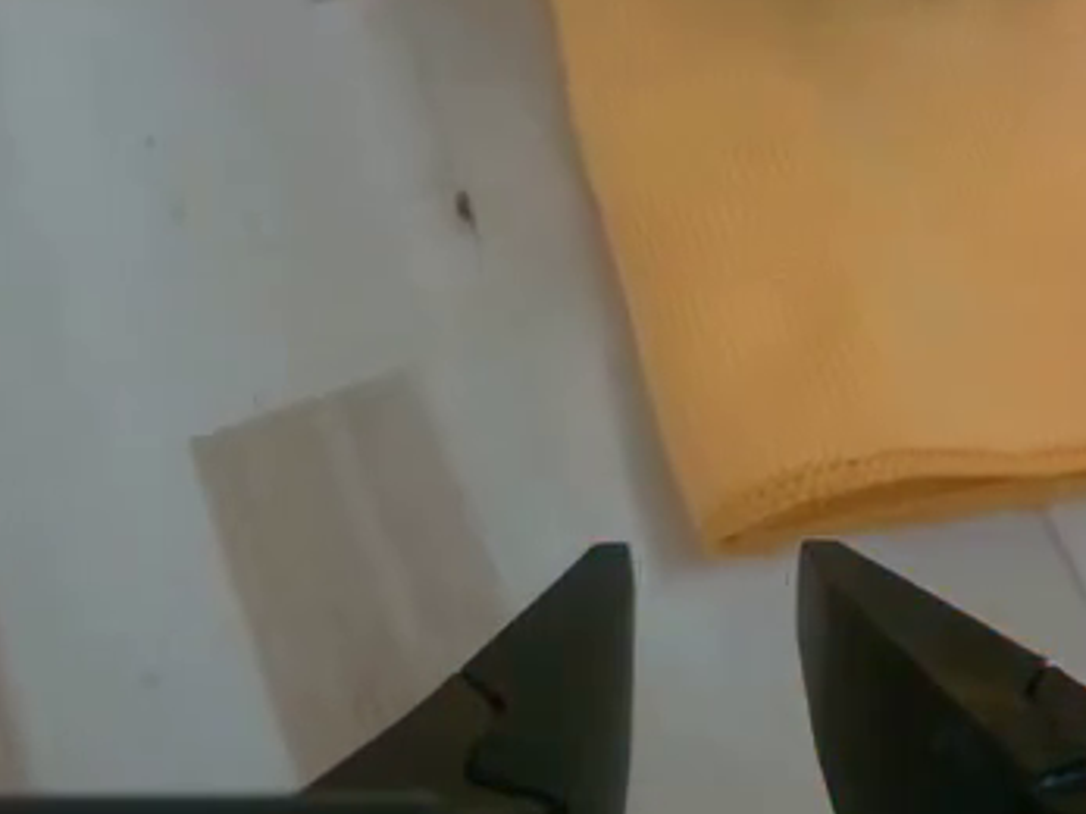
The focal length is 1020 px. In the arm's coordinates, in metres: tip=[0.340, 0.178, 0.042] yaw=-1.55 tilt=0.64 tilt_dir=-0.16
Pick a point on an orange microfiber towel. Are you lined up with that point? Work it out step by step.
Orange microfiber towel: at (1034, 242)
Spot straight below the gripper: (629, 613)
Error right in the image ≈ 0.075 m
Error up in the image ≈ 0.069 m
Image right, in the arm's axes = (cos(yaw), sin(yaw)) = (cos(-1.55), sin(-1.55)) = (0.021, -1.000)
Image up, in the arm's axes = (-sin(yaw), cos(yaw)) = (1.000, 0.021)
Move = error right × image right + error up × image up = 0.075 × (0.021, -1.000) + 0.069 × (1.000, 0.021) = (0.071, -0.074) m
Goal = tip + move = (0.340, 0.178) + (0.071, -0.074) = (0.411, 0.104) m
Distance to move = √(0.071² + (-0.074)²) = 0.103 m
Lined up (within 0.02 m)? 0.103 ≥ 0.02, so no
